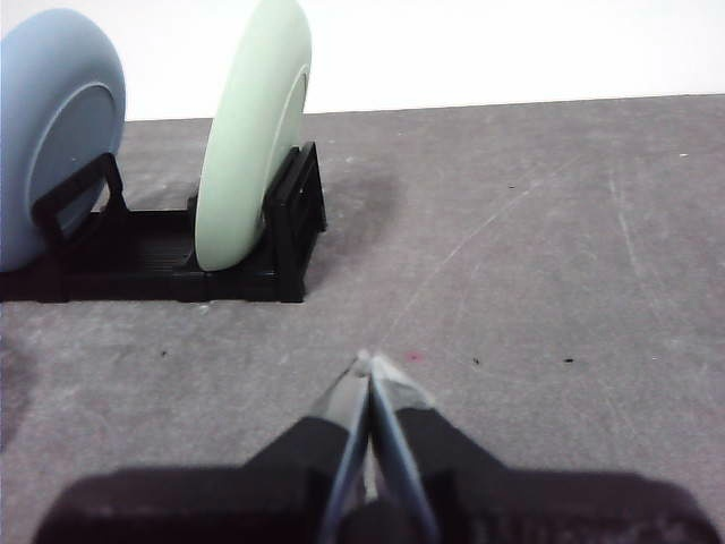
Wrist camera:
d(the blue plate at <57, 129>, the green plate at <250, 129>) (centimeters): 15.6
distance from camera to point <555, 270> (centimeters): 37.5
the blue plate at <57, 129> depth from viewpoint (centimeters): 34.1
depth to the green plate at <250, 129> (centimeters): 28.1
